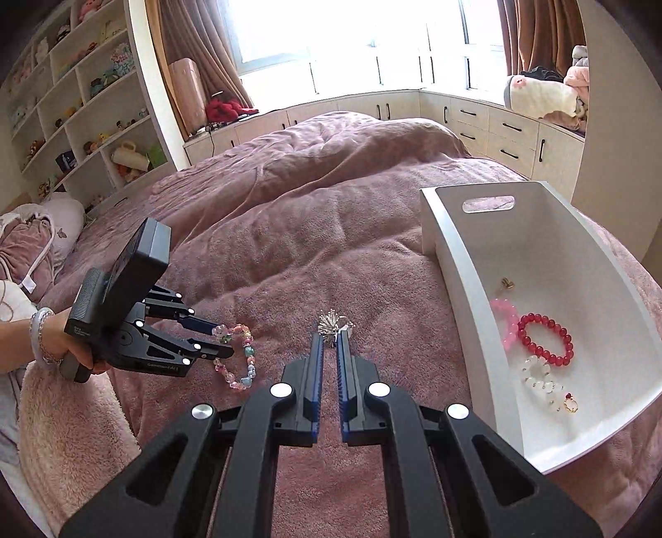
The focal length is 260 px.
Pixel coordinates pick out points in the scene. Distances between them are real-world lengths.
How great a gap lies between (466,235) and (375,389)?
28.7 centimetres

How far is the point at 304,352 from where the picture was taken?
25.5 centimetres

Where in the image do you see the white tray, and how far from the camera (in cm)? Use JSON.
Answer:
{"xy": [455, 265], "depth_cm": 17.7}

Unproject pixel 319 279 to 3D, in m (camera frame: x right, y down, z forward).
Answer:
(-0.015, 0.005, 0.324)

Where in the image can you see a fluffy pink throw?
(62, 414)

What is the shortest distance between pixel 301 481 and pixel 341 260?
0.27m

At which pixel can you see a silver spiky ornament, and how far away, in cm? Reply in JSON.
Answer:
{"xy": [333, 325], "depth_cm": 13.9}

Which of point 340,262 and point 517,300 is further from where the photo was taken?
point 340,262

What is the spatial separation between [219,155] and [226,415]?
3.967ft

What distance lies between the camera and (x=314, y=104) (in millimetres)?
1438

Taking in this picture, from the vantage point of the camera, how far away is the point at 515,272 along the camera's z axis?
0.872 ft

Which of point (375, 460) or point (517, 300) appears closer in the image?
point (375, 460)

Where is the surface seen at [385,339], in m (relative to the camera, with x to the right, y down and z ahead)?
(0.055, 0.065, 0.250)

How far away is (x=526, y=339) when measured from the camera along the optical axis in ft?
0.65

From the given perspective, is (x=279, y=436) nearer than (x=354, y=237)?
Yes

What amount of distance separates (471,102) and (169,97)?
193.4 centimetres

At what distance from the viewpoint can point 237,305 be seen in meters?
0.32

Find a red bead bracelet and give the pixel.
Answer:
[546, 339]

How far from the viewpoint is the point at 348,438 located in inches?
2.66

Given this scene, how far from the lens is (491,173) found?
1.396 feet

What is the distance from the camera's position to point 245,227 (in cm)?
39.8
